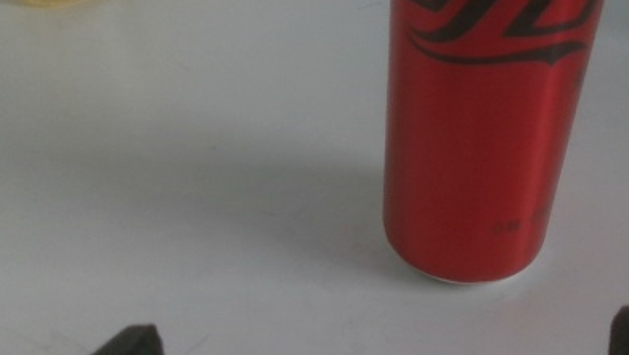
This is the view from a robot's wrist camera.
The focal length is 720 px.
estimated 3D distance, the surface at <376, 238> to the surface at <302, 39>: 15.2cm
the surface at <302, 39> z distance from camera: 37.8cm
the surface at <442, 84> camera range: 18.7cm
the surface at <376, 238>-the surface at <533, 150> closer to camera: The surface at <533, 150>
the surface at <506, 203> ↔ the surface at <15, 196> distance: 18.7cm
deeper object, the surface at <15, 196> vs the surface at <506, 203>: The surface at <15, 196>
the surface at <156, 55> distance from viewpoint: 37.0cm
